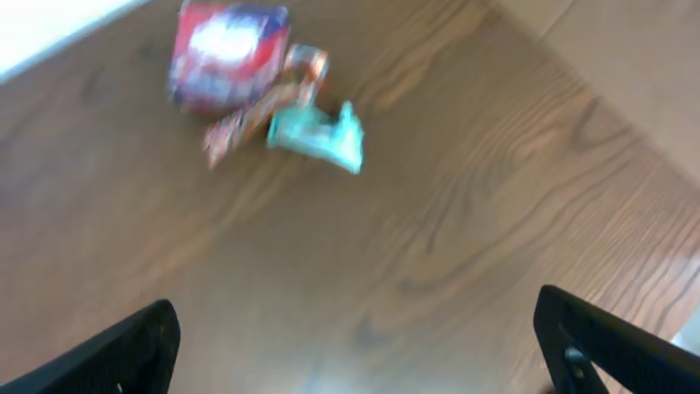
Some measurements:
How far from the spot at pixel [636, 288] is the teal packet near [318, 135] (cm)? roughly 43.3 centimeters
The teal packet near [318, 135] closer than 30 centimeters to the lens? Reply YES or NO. NO
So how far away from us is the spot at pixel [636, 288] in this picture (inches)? roughly 17.1 inches
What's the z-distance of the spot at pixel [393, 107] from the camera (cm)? roughly 47.9 centimeters
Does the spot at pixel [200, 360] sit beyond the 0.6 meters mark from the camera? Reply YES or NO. NO
